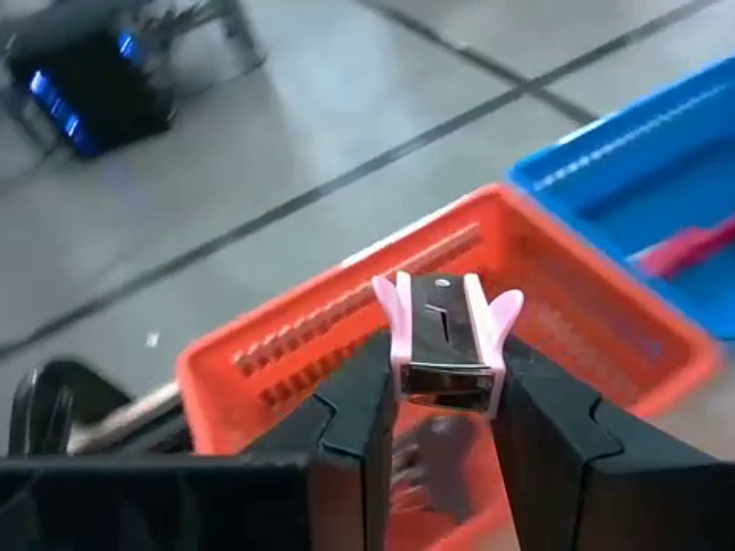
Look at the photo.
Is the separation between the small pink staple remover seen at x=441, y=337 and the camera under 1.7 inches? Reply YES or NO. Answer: NO
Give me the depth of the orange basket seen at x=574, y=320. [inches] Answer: 7.7 inches
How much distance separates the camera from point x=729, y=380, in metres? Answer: 0.188 metres
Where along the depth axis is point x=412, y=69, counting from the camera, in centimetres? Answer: 229.3 centimetres
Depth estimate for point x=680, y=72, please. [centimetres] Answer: 177.5 centimetres
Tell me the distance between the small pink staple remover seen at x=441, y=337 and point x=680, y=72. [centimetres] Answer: 217.7 centimetres
